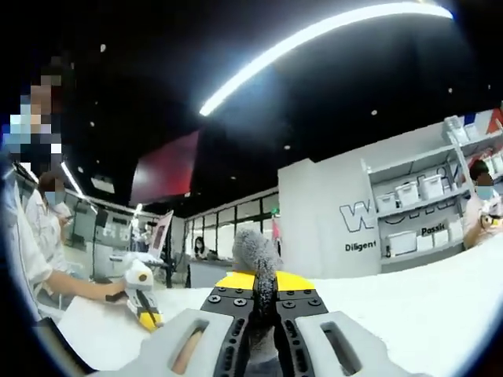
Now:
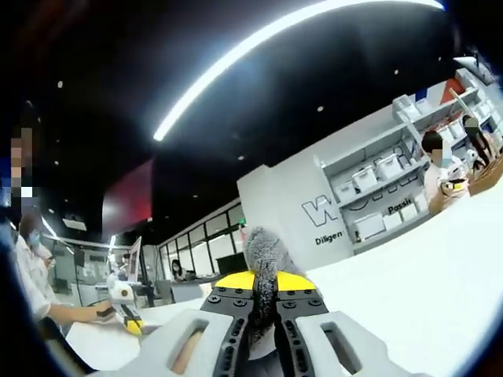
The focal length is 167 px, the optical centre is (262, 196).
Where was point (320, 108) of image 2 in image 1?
[374, 112]
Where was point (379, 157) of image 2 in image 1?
[423, 174]
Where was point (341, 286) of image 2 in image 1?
[384, 307]
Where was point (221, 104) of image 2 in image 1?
[274, 89]
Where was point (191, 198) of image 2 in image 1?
[229, 179]
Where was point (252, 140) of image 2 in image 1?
[301, 132]
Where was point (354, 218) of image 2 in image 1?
[388, 232]
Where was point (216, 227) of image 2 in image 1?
[247, 212]
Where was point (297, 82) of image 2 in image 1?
[354, 80]
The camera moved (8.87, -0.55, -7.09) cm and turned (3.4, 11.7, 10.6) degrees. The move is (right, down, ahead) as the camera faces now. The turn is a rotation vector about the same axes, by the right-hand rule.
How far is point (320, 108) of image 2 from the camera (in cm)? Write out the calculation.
In image 1: (374, 112)
Lens distortion: too large to triangulate
Depth ≈ 213.9 cm
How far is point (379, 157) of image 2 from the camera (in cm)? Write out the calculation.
In image 1: (423, 174)
Lens distortion: too large to triangulate
Depth ≈ 219.0 cm
